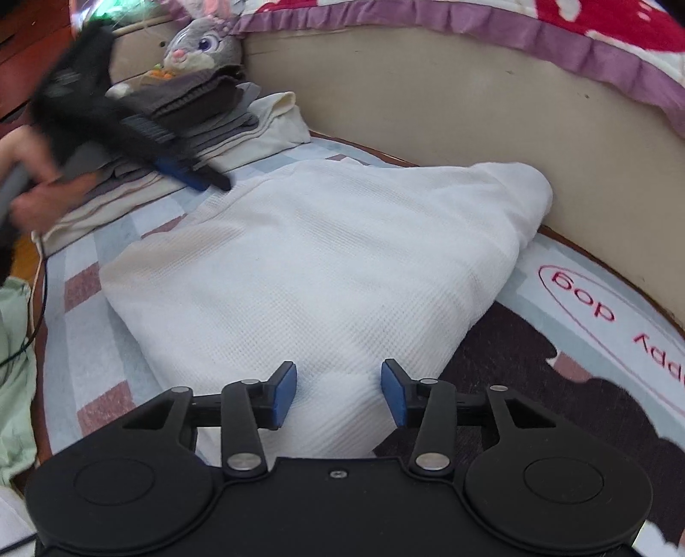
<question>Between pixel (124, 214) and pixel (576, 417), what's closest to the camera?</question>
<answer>pixel (576, 417)</answer>
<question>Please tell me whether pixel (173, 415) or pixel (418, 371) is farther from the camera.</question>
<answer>pixel (418, 371)</answer>
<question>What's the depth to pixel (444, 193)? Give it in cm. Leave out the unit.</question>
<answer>22.0</answer>
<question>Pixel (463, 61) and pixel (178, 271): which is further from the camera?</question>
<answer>pixel (463, 61)</answer>
